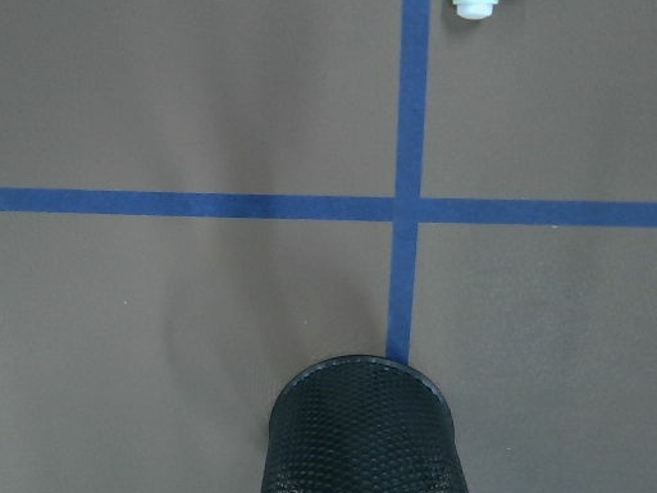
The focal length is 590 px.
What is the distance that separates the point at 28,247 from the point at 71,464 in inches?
4.31

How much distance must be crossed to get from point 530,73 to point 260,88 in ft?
0.327

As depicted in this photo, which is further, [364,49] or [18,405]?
[18,405]

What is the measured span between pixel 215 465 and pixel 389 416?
0.322ft

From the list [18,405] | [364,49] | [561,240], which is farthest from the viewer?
[18,405]

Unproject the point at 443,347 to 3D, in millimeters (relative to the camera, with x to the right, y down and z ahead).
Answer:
(49, 43, 256)

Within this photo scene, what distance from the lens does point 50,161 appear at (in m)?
0.234

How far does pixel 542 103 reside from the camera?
0.735 ft

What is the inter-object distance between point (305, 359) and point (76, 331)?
10.2 centimetres

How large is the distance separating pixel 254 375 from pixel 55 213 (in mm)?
109

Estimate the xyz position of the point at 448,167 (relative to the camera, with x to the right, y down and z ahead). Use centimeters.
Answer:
(4.6, -3.1, 23.2)

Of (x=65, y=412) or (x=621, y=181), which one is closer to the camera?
(x=621, y=181)

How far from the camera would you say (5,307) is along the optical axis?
254 mm

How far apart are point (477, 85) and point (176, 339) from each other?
0.162 meters

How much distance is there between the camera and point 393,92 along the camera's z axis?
0.224 meters

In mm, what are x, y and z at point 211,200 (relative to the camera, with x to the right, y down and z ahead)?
(-47, -19, 237)

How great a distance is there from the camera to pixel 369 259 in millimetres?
244

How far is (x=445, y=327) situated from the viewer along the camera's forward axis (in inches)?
9.97

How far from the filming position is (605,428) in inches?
10.51

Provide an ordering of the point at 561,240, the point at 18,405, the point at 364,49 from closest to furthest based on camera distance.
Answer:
1. the point at 364,49
2. the point at 561,240
3. the point at 18,405

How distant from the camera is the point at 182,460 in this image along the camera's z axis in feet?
0.910

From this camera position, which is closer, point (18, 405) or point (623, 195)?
point (623, 195)

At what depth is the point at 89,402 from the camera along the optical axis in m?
0.268
